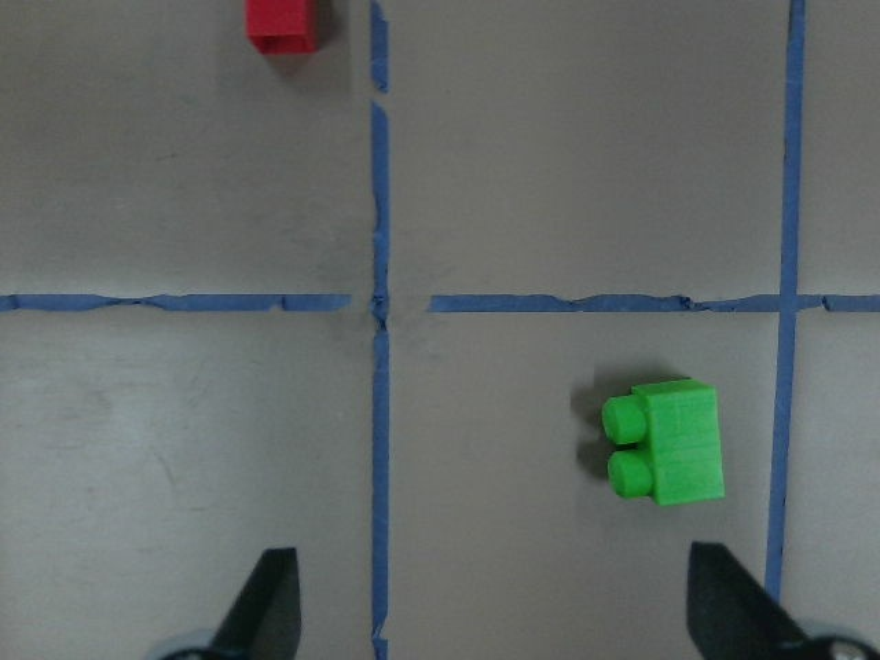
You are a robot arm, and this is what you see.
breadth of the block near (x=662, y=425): 0.06 meters
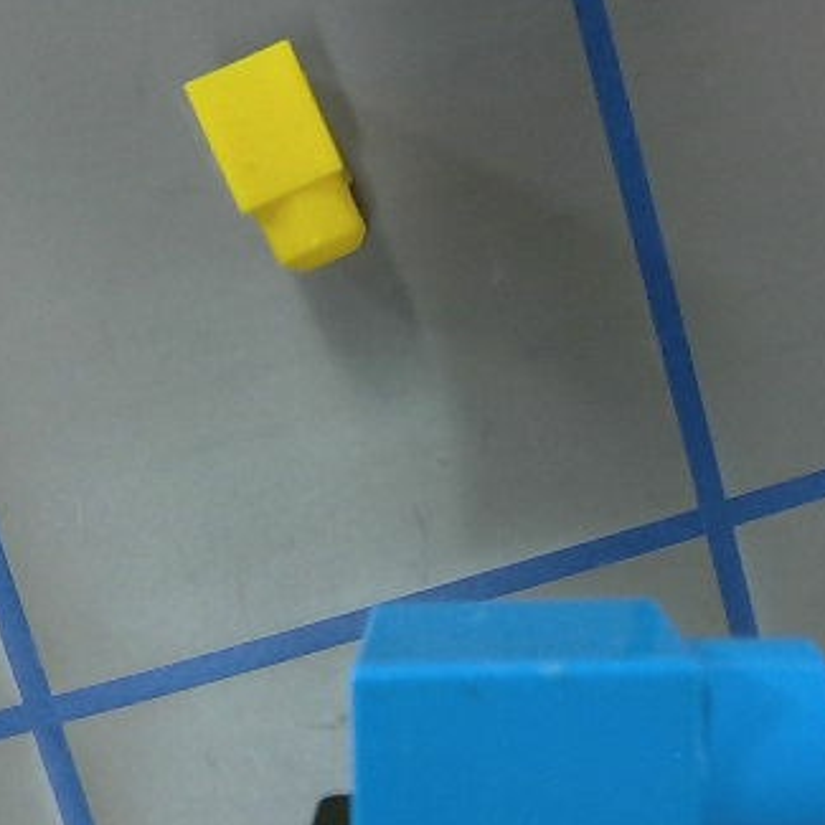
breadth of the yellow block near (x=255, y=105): 0.03 meters
